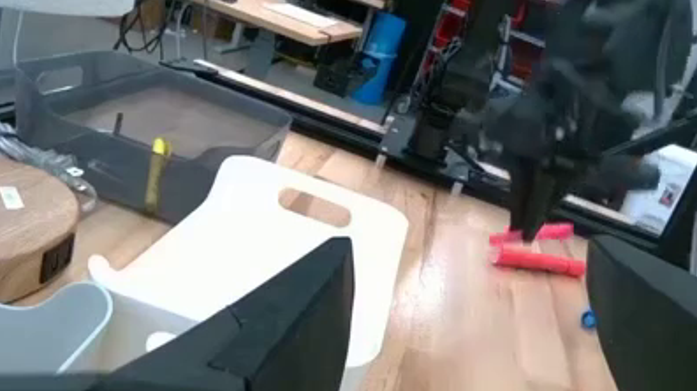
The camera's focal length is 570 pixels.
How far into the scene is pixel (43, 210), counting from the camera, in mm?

Roughly 388 mm from the viewpoint.

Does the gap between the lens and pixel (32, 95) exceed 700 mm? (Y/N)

N

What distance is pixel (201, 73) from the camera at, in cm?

Maybe 83.9 cm.

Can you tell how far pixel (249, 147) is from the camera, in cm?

62.2 cm or so.

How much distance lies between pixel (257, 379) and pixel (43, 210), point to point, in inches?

Around 14.7 in.

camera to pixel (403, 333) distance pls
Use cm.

I'd say 43.6 cm.

